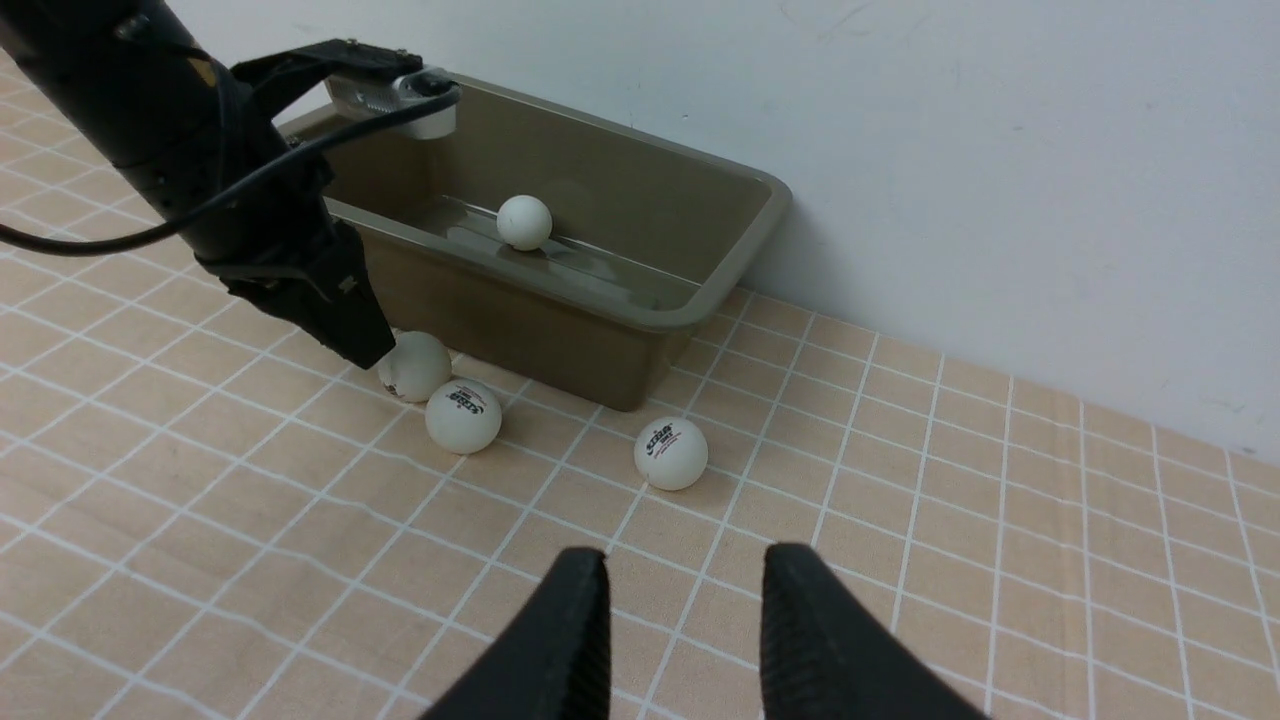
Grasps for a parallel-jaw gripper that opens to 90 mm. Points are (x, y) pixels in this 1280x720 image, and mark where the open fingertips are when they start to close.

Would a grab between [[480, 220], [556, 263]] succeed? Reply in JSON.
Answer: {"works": true}

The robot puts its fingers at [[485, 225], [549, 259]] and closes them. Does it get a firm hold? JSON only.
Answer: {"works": true}

